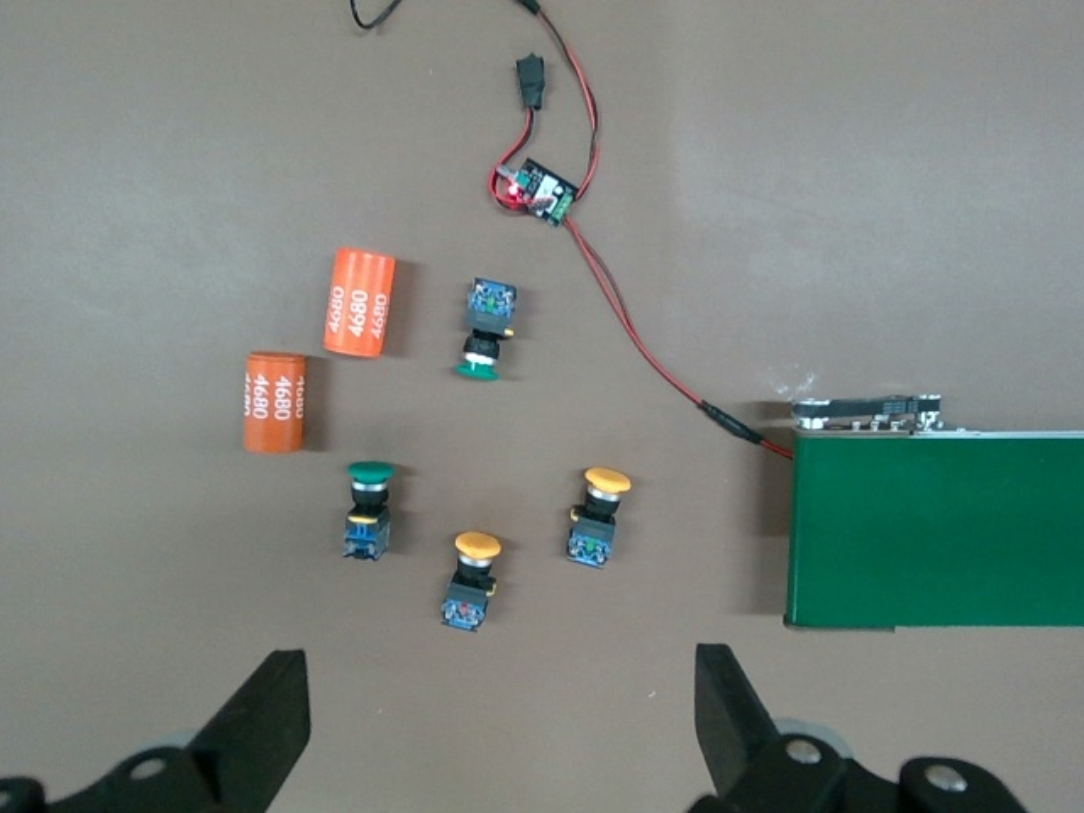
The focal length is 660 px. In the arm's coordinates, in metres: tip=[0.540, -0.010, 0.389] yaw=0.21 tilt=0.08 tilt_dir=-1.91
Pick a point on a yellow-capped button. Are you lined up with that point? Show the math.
Yellow-capped button: at (607, 481)
Where the gripper would land: (556, 411)
Offset right in the picture: about 0.041 m
Offset up in the picture: about -0.055 m
Picture right, in the arm's axes = (cos(yaw), sin(yaw)) = (cos(0.21), sin(0.21)) = (0.978, 0.208)
Picture up, in the arm's axes = (-sin(yaw), cos(yaw)) = (-0.208, 0.978)
Move = offset right * picture right + offset up * picture up = 0.041 * (0.978, 0.208) + (-0.055) * (-0.208, 0.978) = (0.052, -0.045) m
New position = tip + move = (0.540, -0.010) + (0.052, -0.045) = (0.592, -0.055) m
Length of the move = sqrt(0.052^2 + (-0.045)^2) = 0.069 m
Lined up (within 0.02 m)? 0.069 >= 0.02, so no
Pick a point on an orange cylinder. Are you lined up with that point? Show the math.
Orange cylinder: at (363, 275)
Where the gripper would land: (556, 411)
Offset right in the picture: about -0.144 m
Offset up in the picture: about 0.116 m
Picture right, in the arm's axes = (cos(yaw), sin(yaw)) = (cos(0.21), sin(0.21)) = (0.978, 0.208)
Picture up, in the arm's axes = (-sin(yaw), cos(yaw)) = (-0.208, 0.978)
Move = offset right * picture right + offset up * picture up = -0.144 * (0.978, 0.208) + 0.116 * (-0.208, 0.978) = (-0.165, 0.083) m
New position = tip + move = (0.540, -0.010) + (-0.165, 0.083) = (0.375, 0.073) m
Length of the move = sqrt((-0.165)^2 + 0.083^2) = 0.185 m
Lined up (within 0.02 m)? 0.185 >= 0.02, so no
